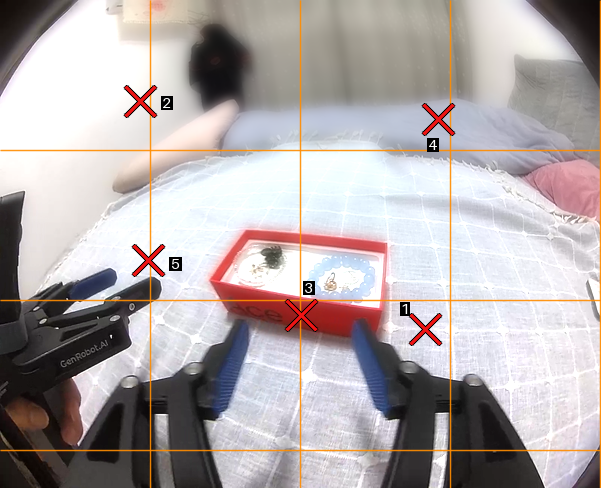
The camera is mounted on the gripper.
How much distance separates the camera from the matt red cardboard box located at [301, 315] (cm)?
approximately 22.2 cm

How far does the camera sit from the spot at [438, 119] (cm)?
approximately 75.2 cm

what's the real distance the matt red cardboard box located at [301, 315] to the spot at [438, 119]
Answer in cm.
approximately 106.9 cm

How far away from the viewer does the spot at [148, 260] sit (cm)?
approximately 38.3 cm

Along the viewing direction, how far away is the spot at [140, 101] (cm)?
approximately 111.8 cm

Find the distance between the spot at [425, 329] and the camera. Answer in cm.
approximately 21.5 cm

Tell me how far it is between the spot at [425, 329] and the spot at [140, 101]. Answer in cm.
approximately 210.8 cm

